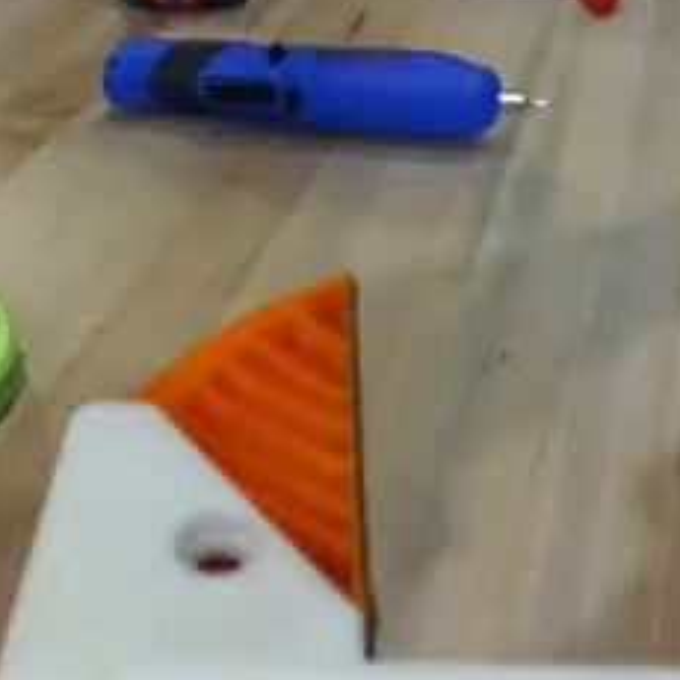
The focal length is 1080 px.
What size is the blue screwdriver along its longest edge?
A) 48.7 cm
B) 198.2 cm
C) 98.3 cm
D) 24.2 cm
D
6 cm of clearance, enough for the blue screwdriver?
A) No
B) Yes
B
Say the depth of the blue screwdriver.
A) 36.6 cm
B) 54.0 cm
B
